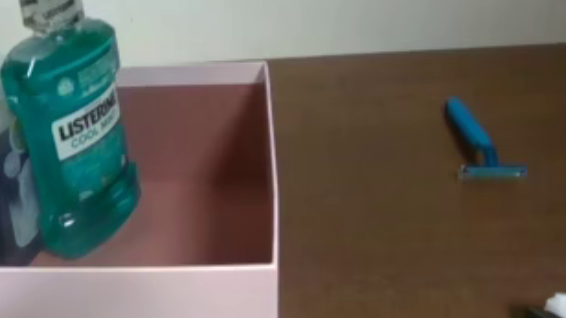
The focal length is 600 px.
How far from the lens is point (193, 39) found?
60.7 cm

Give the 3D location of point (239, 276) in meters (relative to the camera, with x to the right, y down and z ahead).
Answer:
(-0.017, 0.043, 0.221)

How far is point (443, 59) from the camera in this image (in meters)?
0.618

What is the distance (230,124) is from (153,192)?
0.248 feet

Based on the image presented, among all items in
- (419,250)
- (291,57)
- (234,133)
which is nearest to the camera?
(419,250)

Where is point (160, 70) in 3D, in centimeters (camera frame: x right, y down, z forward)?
(-8.0, -5.7, 37.9)

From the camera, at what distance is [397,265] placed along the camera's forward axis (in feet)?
1.188

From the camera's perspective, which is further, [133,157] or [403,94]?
[403,94]

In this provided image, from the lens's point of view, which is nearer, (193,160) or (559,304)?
(559,304)

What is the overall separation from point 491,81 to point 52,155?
41.2cm

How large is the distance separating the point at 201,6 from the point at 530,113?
1.027 ft

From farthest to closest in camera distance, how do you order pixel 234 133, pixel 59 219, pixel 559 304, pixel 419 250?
pixel 234 133 → pixel 419 250 → pixel 59 219 → pixel 559 304

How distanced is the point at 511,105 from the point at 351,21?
17.5cm

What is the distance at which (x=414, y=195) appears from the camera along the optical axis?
42.1 centimetres

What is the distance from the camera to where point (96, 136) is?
0.334 meters

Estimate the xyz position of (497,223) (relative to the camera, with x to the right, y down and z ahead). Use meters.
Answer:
(0.132, 0.040, 0.397)

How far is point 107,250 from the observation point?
36.7cm

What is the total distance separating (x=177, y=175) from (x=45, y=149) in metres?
0.127

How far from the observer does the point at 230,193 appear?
41.8 centimetres

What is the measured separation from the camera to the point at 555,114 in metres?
0.519

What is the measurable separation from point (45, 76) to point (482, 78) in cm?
41.9

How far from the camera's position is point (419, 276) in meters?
0.355

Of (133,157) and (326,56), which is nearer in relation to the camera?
(133,157)
